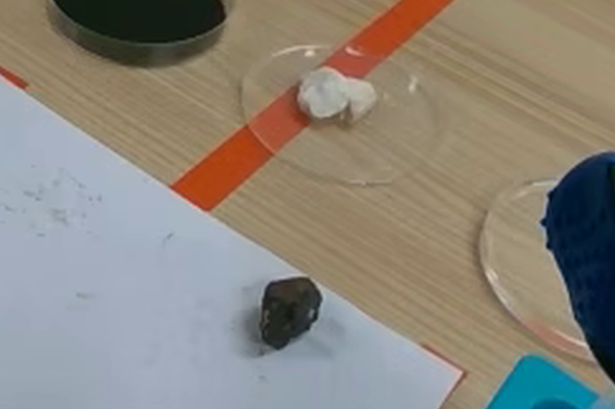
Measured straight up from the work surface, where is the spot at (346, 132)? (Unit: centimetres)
0.0 cm
